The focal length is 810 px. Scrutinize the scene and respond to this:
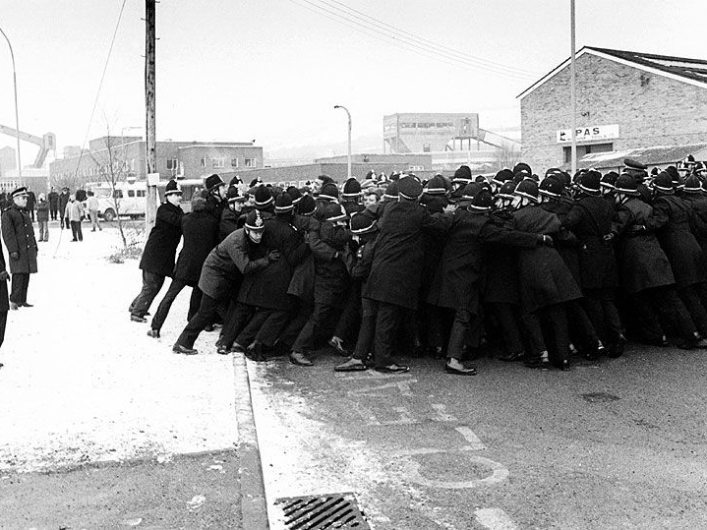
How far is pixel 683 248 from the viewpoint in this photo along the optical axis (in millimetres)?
9178

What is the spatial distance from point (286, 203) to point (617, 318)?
3.86 metres

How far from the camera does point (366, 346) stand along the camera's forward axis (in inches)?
332

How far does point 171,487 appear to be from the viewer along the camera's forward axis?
5.31 m

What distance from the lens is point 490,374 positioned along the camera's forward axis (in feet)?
27.0

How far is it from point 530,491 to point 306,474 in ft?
4.92

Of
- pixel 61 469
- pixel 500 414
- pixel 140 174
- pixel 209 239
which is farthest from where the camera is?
pixel 140 174

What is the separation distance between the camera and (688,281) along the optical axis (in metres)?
9.12

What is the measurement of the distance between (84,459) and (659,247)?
650 centimetres

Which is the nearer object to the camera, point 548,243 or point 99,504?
point 99,504

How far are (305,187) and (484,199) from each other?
3648 mm

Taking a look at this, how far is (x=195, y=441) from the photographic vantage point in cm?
610

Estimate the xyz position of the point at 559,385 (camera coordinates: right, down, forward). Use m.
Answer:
(1.97, 1.16, 7.76)

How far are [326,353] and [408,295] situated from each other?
164cm

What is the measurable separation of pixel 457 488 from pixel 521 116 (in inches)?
1544

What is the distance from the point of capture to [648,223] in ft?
29.6

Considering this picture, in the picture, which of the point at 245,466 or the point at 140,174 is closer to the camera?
the point at 245,466

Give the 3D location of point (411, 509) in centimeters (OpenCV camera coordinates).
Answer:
(35, 149, 494)

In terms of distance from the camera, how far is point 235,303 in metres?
9.21

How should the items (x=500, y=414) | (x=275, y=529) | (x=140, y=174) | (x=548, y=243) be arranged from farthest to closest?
(x=140, y=174)
(x=548, y=243)
(x=500, y=414)
(x=275, y=529)

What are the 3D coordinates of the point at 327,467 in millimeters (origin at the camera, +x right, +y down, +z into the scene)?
(-179, 1418, 5669)

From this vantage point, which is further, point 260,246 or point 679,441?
point 260,246

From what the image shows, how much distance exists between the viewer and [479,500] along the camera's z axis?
5.05 meters
